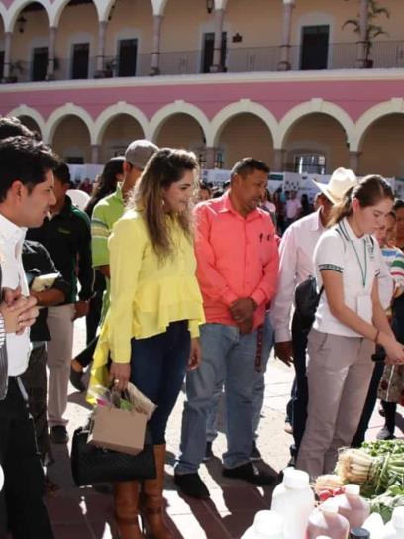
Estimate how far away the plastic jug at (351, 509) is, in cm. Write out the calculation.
Edge pixels: (352, 484), (352, 528)
Physical span ≈ 11.8 cm
Apparent span = 528 - 484 = 44 px
Focal length ≈ 720 px
Depth = focal length × physical span / apparent span = 720 × 11.8 / 44 = 193.1 cm
